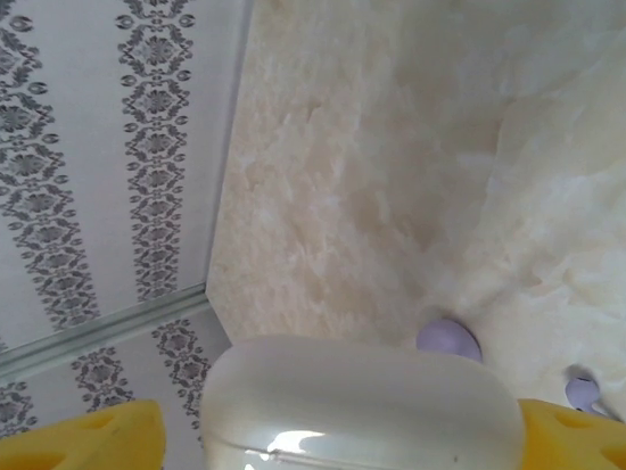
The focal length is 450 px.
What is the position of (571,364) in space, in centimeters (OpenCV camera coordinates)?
(14.2, 7.1, 23.6)

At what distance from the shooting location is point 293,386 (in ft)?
0.252

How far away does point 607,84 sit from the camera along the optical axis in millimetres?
187

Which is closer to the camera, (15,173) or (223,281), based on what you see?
(15,173)

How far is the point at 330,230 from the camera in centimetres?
40.2

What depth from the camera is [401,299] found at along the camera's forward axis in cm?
34.6

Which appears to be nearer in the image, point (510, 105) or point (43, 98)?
point (510, 105)

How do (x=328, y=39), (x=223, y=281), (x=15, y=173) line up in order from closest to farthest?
(x=328, y=39) → (x=15, y=173) → (x=223, y=281)

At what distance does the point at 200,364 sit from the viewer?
0.804m

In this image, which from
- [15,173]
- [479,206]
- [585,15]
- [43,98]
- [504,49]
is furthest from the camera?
[15,173]

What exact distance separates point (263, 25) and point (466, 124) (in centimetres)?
23.1

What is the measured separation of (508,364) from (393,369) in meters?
0.229

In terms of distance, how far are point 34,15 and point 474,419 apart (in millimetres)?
431

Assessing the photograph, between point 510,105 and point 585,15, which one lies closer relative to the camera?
point 585,15

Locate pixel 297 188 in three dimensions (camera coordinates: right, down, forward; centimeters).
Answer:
(-1.4, -4.4, 43.0)

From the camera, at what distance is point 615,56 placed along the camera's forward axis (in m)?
0.182

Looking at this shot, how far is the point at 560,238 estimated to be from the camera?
0.223 m

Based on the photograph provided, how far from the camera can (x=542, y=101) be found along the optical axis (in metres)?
0.213

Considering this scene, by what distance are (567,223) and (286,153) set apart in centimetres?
27.1

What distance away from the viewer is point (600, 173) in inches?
7.82

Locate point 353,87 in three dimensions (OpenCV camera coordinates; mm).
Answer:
(29, -106, 324)

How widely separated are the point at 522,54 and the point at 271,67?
0.806ft
